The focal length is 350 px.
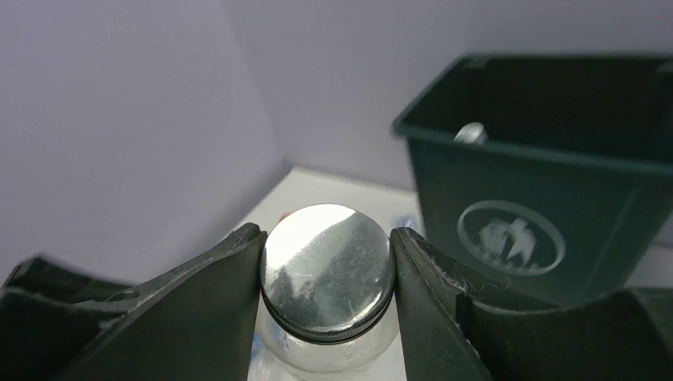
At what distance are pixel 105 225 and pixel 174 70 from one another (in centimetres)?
35.4

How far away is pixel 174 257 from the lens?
83.1cm

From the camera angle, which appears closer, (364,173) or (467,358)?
(467,358)

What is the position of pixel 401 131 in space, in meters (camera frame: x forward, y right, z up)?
(0.440, 0.086, 0.075)

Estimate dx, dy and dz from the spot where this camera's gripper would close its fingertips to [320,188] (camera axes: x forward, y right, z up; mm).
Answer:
(803, -35, 22)

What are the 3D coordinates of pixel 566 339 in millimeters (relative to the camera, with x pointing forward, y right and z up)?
(42, 29, -19)

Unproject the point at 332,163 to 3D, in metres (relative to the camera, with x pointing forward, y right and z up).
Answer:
(0.963, -0.003, 0.075)

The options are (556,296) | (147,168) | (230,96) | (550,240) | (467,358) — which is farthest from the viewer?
(230,96)

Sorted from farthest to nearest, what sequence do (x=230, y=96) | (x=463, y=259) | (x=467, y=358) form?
(x=230, y=96) → (x=463, y=259) → (x=467, y=358)

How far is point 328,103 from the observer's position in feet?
2.736

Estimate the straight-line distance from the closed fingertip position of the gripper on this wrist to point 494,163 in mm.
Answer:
303

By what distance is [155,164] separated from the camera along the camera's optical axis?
748mm

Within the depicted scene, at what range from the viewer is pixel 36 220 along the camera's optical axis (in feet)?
1.946

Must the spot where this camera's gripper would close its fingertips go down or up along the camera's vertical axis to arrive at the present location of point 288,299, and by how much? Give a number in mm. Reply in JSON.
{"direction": "down", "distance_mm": 19}

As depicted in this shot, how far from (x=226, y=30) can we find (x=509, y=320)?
920 millimetres

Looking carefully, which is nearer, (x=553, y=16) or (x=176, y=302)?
(x=176, y=302)

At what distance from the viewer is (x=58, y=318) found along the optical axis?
0.041m

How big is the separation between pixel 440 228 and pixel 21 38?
0.718 m

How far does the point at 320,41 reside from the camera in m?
0.735

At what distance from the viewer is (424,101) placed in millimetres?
502

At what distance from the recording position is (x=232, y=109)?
34.79 inches

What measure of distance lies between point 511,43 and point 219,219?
2.513 feet

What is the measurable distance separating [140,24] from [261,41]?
26.0 centimetres

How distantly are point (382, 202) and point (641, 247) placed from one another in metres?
0.531

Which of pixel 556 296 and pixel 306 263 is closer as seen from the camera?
pixel 306 263

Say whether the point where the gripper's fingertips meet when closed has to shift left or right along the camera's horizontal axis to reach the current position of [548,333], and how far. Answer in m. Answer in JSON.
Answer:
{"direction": "right", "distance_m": 0.031}

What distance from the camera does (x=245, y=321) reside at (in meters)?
0.114
